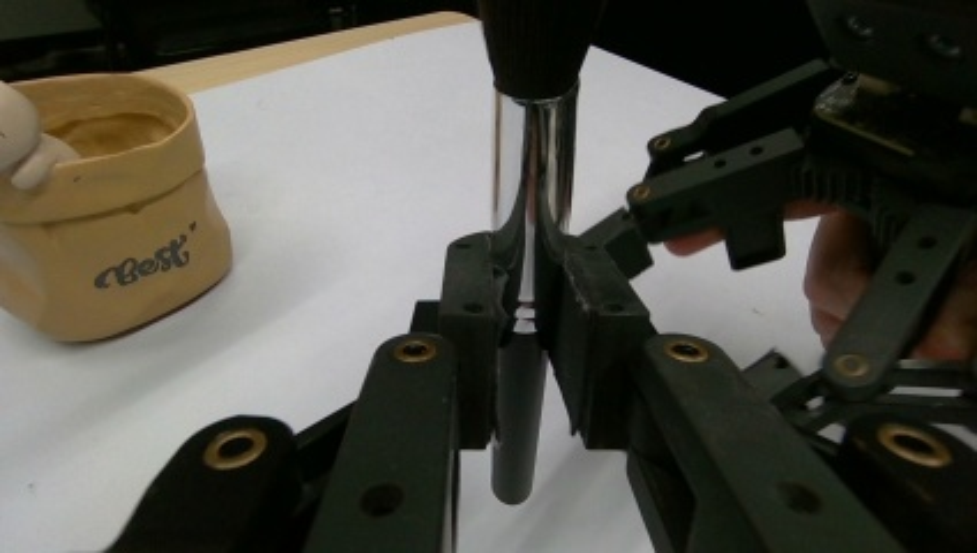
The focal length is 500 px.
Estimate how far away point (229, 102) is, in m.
0.35
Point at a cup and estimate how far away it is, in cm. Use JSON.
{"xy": [111, 208], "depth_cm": 16.8}
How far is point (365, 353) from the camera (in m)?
0.21
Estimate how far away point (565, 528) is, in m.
0.17
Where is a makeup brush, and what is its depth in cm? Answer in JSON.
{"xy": [533, 162], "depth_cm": 8.2}
